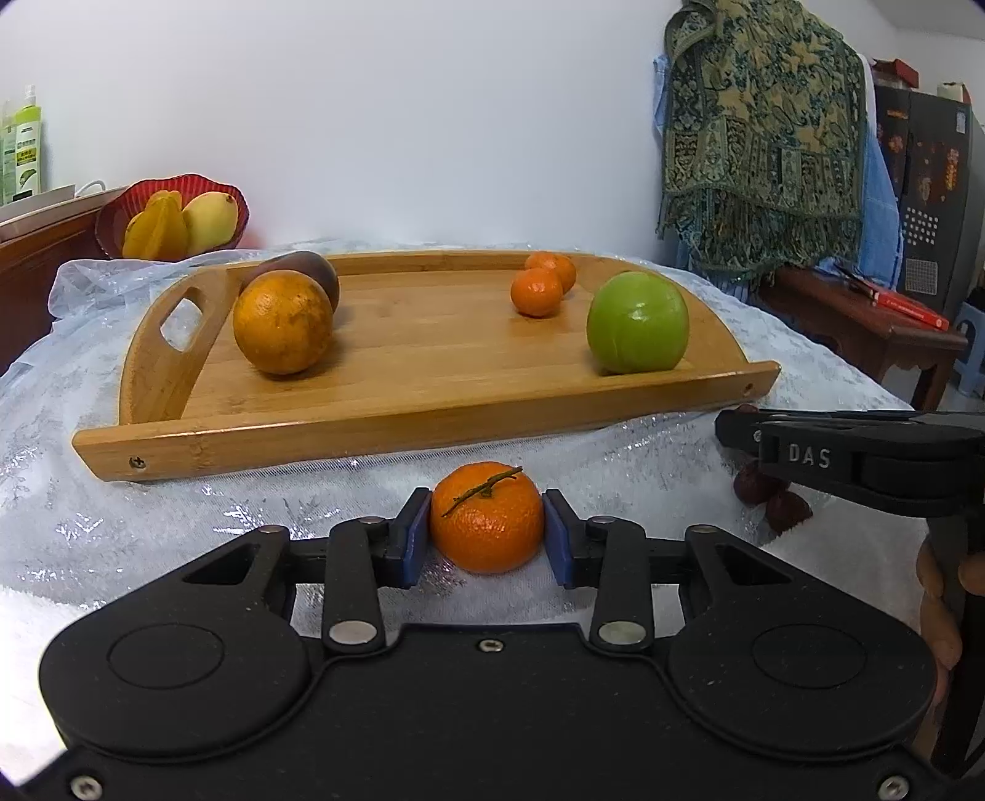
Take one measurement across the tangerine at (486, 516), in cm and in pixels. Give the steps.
True size ≈ 3.7 cm
Endpoints: (486, 461), (486, 574)
Apparent size = 574 - 461 = 113 px
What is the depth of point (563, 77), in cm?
64.4
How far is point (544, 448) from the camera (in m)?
0.206
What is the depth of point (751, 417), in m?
0.187
